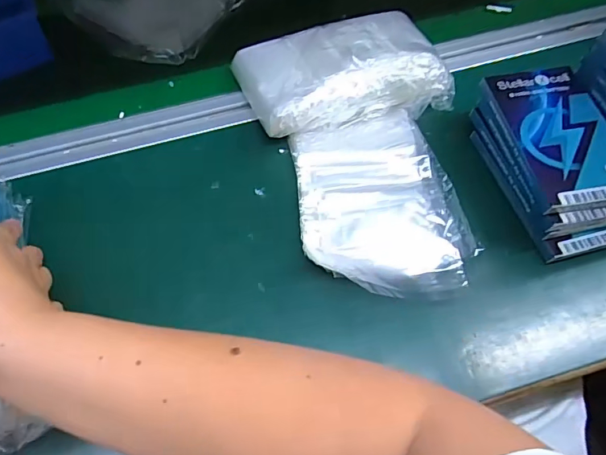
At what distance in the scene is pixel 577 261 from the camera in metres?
0.385

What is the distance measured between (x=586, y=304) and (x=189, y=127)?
0.372m

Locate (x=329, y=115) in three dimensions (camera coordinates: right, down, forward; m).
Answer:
(0.021, -0.100, 0.409)

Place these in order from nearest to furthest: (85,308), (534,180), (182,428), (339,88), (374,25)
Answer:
(182,428) < (85,308) < (534,180) < (339,88) < (374,25)

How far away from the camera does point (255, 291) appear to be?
35.1 centimetres

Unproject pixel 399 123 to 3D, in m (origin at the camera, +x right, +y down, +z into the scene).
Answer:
(0.088, -0.097, 0.437)

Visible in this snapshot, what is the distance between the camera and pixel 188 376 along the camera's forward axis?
0.653ft

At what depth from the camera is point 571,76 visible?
0.415 m

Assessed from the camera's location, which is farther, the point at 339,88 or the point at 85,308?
the point at 339,88

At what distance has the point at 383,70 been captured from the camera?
0.412 meters

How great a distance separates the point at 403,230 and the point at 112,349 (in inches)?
10.04

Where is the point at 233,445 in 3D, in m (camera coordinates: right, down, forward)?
(-0.031, 0.096, 0.193)

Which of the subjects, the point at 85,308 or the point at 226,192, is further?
the point at 226,192

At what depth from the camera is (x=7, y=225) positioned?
0.934 feet

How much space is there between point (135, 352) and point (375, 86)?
12.40 inches

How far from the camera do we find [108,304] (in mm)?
321

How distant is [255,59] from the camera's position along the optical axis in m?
0.429

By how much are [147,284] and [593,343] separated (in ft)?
1.108

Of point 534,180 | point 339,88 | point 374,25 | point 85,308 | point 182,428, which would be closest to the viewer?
point 182,428

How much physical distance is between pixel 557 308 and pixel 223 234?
27.1 centimetres

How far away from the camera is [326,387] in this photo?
0.203 meters

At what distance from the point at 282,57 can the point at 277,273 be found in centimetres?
20.4

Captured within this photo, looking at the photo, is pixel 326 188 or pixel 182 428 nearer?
pixel 182 428
